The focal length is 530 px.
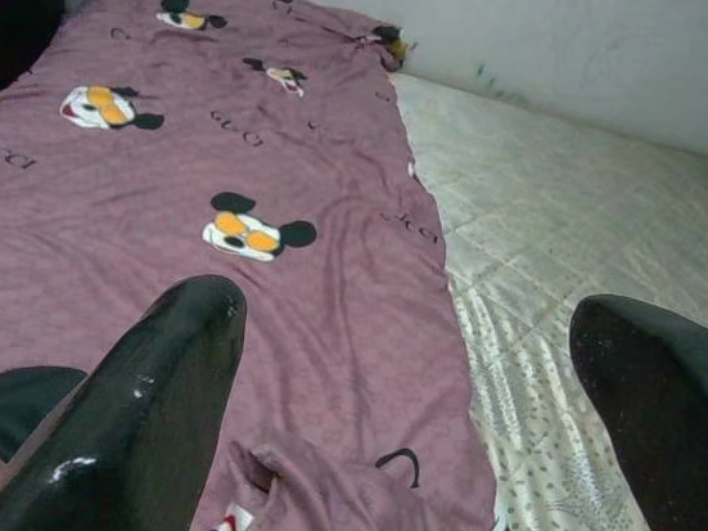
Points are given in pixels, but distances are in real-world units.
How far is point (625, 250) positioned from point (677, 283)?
0.10 meters

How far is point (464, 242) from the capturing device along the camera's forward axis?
76.2cm

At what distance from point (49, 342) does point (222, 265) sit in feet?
0.58

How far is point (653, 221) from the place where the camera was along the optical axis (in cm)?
101.3

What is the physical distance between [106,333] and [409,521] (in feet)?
0.98

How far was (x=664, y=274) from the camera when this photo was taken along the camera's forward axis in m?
0.85

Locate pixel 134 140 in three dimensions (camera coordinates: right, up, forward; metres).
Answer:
(-0.291, 0.165, 0.708)

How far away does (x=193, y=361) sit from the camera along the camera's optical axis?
0.08 m

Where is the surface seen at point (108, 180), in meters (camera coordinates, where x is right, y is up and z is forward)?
(-0.290, 0.100, 0.632)

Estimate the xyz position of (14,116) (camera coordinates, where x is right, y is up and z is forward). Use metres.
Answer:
(-0.431, 0.190, 0.687)

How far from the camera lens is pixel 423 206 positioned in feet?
2.54

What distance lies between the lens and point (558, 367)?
606 mm

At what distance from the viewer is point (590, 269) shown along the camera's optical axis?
801 millimetres

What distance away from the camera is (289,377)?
46.7 centimetres

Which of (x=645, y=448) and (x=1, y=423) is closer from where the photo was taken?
(x=645, y=448)

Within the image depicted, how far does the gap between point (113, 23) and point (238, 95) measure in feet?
0.90

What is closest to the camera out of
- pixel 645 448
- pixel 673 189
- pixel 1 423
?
pixel 645 448

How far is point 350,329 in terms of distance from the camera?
53.4 cm

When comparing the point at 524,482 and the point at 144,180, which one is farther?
the point at 144,180

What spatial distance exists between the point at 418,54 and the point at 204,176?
788mm

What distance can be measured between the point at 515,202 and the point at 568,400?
0.43m

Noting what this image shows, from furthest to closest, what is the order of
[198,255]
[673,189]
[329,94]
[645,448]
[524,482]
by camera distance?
[673,189] > [329,94] > [198,255] > [524,482] > [645,448]
